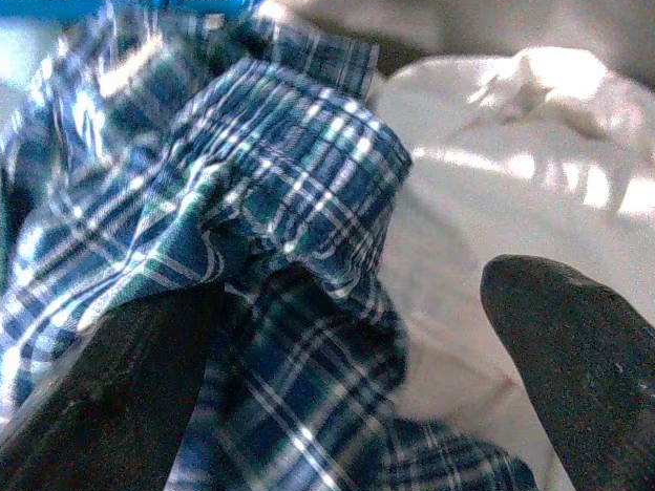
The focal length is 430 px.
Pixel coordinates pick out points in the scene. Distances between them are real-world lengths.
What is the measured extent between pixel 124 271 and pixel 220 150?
0.034 meters

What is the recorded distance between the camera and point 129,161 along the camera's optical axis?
0.343 ft

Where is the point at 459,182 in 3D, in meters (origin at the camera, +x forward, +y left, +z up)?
(0.175, -0.054, 0.026)

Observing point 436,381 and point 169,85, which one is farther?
point 436,381

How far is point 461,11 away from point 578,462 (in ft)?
0.737

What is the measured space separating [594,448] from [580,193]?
145 millimetres

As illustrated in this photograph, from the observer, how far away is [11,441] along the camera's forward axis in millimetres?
52

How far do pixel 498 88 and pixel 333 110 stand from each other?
142 mm

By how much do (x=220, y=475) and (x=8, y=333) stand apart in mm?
57

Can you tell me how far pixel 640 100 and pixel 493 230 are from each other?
0.119 metres

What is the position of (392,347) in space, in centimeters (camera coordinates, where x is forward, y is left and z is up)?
(10.6, -1.6, -2.5)

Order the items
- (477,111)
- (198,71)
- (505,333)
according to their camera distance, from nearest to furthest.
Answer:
(505,333) → (198,71) → (477,111)

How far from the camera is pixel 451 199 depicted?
0.174m

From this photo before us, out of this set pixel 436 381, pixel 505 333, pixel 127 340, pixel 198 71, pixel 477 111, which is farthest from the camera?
pixel 477 111

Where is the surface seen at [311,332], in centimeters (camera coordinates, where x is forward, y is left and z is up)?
(9.9, 0.4, -2.0)

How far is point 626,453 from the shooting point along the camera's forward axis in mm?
60

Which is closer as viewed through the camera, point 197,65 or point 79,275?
point 79,275

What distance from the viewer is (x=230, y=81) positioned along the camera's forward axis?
11.1 cm

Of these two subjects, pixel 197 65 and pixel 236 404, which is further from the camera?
pixel 197 65

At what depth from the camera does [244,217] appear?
8.6 centimetres

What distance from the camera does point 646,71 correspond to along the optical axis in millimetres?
209

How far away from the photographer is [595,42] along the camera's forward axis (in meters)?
0.214

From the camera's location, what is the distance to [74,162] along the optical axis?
0.114 m
